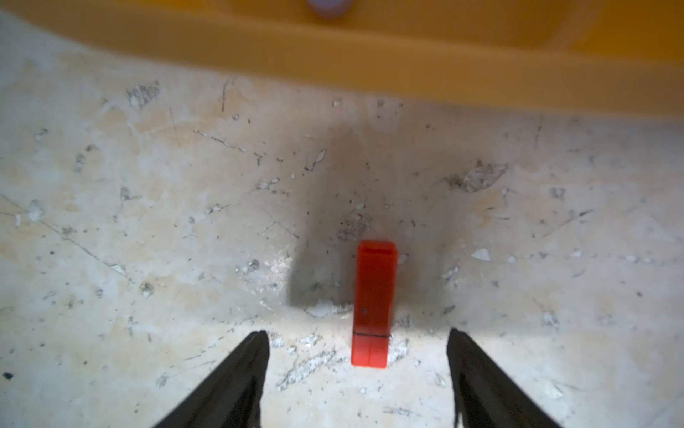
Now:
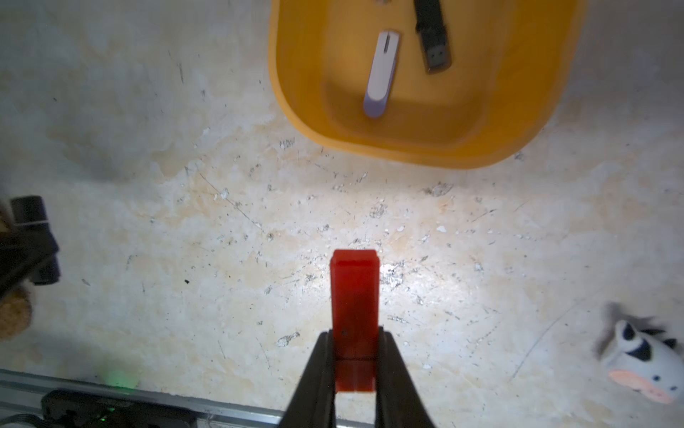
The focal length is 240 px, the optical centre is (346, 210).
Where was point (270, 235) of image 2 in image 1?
[147, 287]
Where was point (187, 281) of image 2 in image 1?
[9, 375]
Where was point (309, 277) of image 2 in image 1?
hidden
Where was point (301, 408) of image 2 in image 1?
on the gripper
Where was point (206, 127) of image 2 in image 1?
out of view
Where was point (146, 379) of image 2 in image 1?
out of view
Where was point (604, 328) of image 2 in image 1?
out of view
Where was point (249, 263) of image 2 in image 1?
[117, 338]
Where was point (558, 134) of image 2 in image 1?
out of view
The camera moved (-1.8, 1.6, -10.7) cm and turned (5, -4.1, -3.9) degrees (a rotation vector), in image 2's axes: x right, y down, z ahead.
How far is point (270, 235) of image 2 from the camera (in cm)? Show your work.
Same point in image 1: (147, 287)
Lens distortion: small
Corrected for the turn = (147, 287) rotated by (-5, 4.1, 3.9) degrees = (164, 293)
Disparity in x = 164 − 270 = -106 px
Pixels from centre = 164 − 346 = -182 px
Depth = (focal length × move right − pixels from centre × move ahead) / disparity = (240 × (-1.8) − (-182) × (-10.7)) / (-106) = (-432 − 1947.4) / (-106) = -2379.4 / (-106) = 22.4 cm
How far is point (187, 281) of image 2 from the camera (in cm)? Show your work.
Same point in image 1: (9, 375)
Lens distortion: small, but non-square pixels can throw off triangulation
Depth ≈ 24.4 cm
